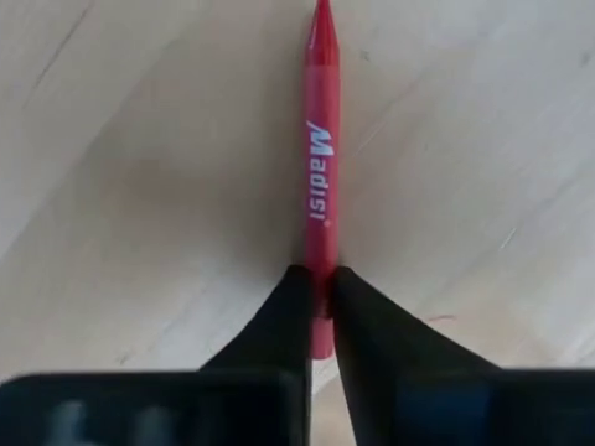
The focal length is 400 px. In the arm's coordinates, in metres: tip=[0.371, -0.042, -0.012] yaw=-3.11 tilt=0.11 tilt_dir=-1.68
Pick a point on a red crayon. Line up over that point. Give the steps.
Red crayon: pixel (319, 148)
Spot straight below the gripper: (316, 290)
Offset right in the picture ≈ -0.002 m
Offset up in the picture ≈ 0.039 m
Picture right, in the arm's axes = (cos(yaw), sin(yaw)) = (cos(-3.11), sin(-3.11)) = (-1.000, -0.032)
Picture up, in the arm's axes = (-sin(yaw), cos(yaw)) = (0.032, -1.000)
Move = offset right · picture right + offset up · picture up = -0.002 · (-1.000, -0.032) + 0.039 · (0.032, -1.000) = (0.003, -0.039) m
Goal = tip + move = (0.371, -0.042) + (0.003, -0.039) = (0.374, -0.081) m
Distance to move = √(0.003² + (-0.039)²) = 0.039 m
Lined up before moving (within 0.02 m)? 0.039 ≥ 0.02, so no
